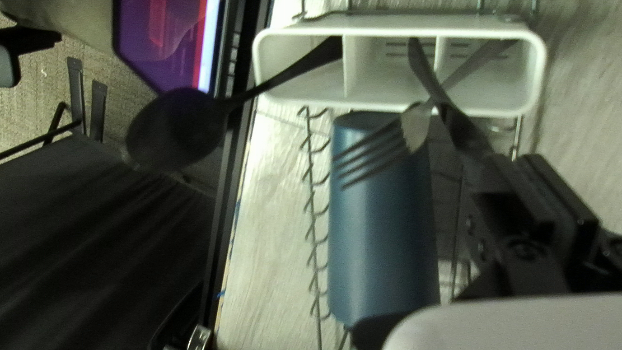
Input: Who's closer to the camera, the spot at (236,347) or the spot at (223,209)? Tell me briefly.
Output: Going with the spot at (223,209).
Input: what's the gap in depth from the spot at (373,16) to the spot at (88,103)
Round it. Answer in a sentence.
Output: Depth difference is 1.31 metres.
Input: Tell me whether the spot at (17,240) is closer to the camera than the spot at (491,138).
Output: No
